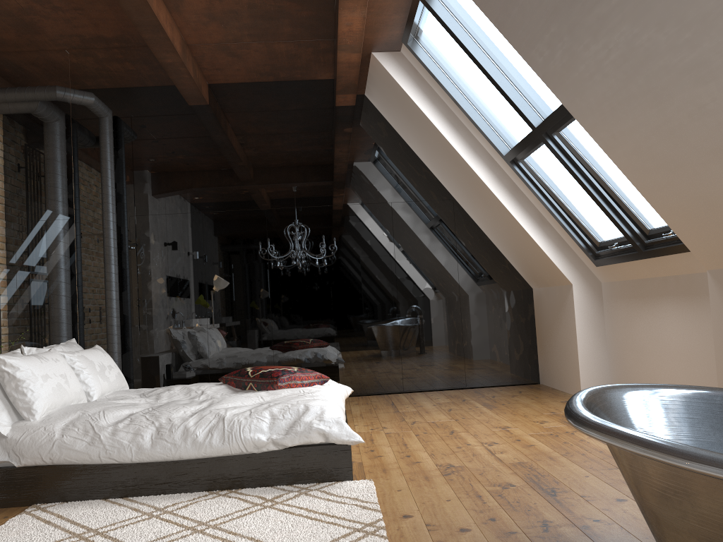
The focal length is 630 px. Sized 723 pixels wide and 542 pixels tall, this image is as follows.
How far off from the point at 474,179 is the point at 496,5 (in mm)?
2398

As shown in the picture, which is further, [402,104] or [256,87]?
[256,87]

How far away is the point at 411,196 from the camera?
665cm

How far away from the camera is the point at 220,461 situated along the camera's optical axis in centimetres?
325

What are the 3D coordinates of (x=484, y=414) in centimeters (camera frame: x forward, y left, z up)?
(498, -98, -114)

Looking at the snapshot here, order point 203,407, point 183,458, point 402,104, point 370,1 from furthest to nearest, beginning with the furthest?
point 402,104 > point 370,1 > point 203,407 > point 183,458

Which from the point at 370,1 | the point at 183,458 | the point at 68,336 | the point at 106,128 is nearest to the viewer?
the point at 183,458

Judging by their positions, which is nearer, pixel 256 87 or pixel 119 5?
pixel 119 5

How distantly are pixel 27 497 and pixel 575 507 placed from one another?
267cm

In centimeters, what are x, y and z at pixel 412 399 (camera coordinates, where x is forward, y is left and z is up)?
(600, -49, -123)

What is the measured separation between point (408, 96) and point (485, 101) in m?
0.82

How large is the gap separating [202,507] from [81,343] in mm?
4035

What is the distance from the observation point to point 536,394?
588 centimetres

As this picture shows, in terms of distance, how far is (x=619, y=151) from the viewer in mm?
3455

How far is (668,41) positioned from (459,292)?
4197mm

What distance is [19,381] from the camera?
3.37 m

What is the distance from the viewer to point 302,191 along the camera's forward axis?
659cm

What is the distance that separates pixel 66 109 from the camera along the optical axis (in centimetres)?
554

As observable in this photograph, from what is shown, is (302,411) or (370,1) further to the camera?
(370,1)

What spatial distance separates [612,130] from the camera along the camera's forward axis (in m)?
3.37

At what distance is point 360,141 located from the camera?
6.66 metres

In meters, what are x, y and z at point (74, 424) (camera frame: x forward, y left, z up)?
(3.33, 1.52, -0.82)

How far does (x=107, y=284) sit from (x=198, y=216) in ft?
3.68
